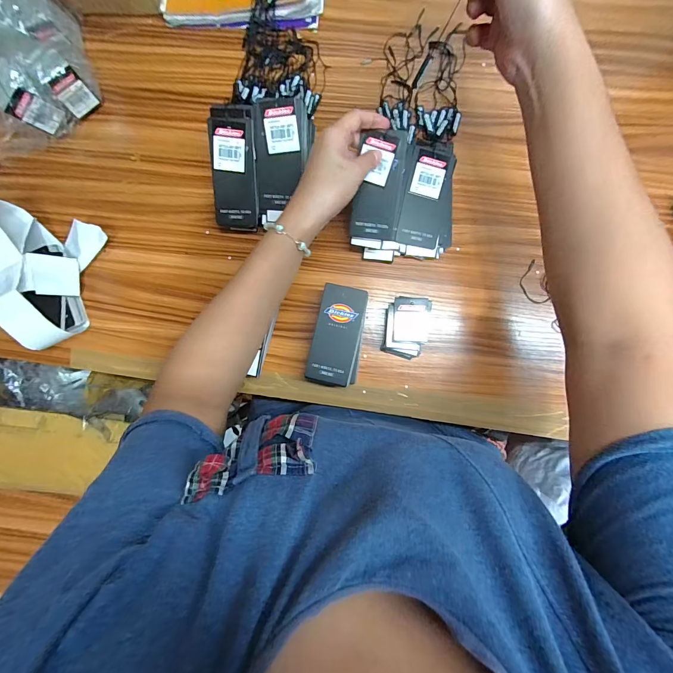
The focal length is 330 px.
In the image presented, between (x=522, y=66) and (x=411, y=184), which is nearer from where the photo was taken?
(x=522, y=66)

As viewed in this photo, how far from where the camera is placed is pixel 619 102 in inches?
16.35

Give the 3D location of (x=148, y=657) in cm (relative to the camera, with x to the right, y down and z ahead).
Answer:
(-7.4, 12.7, 13.2)

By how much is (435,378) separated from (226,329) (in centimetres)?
24.5

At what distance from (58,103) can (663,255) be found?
0.631 m

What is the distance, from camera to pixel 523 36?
238 millimetres

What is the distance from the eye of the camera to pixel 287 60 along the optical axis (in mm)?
425

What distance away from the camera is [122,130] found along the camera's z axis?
46.4cm

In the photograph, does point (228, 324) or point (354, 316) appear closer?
point (228, 324)

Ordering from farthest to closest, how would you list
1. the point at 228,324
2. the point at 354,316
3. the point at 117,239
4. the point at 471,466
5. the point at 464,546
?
the point at 117,239
the point at 354,316
the point at 228,324
the point at 471,466
the point at 464,546

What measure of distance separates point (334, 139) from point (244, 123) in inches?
4.69

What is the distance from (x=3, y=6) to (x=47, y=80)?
3.84 inches

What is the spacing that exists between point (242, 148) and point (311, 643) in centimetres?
41.6

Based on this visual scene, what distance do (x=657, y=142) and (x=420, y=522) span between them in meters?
0.524

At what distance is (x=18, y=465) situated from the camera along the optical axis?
42.9cm

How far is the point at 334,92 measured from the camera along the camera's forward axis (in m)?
0.423

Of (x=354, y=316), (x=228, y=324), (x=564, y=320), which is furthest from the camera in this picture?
(x=354, y=316)

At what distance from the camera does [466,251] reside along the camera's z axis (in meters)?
0.402

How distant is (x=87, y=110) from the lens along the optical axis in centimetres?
43.1

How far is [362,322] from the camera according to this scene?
374 mm

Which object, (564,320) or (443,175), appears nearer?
(564,320)

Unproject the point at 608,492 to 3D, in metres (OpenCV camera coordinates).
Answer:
(0.158, 0.090, 0.193)

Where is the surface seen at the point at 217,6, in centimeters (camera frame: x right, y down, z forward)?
(-15.6, -43.0, 43.4)
